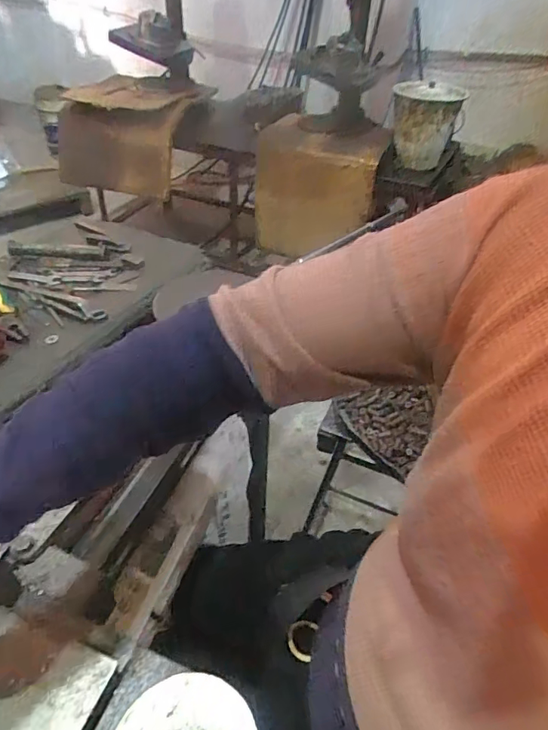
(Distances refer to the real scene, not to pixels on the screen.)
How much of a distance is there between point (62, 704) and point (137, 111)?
204.4cm

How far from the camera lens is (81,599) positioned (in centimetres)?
41.6

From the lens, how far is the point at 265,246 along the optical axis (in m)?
2.167

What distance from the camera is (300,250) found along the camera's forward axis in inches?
86.34

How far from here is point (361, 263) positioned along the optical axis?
29.8 centimetres

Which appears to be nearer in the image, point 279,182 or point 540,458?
point 540,458

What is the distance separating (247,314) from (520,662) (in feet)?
0.756

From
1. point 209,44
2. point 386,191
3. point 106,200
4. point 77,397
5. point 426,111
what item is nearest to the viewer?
point 77,397

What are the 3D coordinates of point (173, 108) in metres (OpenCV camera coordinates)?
(-0.412, -1.049, 1.999)

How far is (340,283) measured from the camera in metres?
0.304

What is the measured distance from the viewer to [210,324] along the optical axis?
12.68 inches

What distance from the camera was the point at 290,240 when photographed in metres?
2.162

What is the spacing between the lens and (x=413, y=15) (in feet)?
6.952

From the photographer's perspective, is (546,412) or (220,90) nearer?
(546,412)

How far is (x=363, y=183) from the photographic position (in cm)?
174.5

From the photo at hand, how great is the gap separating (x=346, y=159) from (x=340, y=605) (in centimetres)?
158.4

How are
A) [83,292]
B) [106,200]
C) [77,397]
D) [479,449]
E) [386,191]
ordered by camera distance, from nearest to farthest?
[479,449] → [77,397] → [83,292] → [386,191] → [106,200]

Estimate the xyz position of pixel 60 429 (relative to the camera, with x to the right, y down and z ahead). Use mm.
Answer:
(-128, 39, 293)

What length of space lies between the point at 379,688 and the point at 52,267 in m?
0.829

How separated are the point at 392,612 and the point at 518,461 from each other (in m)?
0.159

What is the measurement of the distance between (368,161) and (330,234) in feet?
1.354

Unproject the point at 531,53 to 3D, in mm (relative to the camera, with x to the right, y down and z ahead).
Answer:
(1005, -1217, 1904)

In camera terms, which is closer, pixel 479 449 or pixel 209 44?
pixel 479 449
